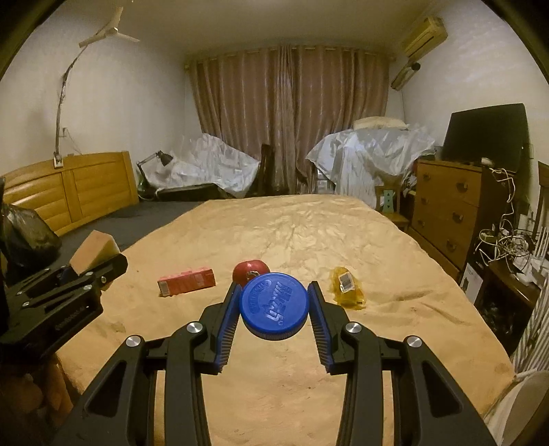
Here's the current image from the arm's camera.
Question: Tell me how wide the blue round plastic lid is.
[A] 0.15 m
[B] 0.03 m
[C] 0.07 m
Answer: [B] 0.03 m

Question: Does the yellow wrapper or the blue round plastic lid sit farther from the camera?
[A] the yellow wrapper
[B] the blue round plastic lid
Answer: [A] the yellow wrapper

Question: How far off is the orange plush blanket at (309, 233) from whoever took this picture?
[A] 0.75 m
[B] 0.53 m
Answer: [A] 0.75 m

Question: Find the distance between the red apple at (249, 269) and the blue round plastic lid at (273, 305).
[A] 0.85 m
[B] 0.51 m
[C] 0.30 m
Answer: [C] 0.30 m

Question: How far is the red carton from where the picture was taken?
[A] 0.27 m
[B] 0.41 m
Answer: [B] 0.41 m

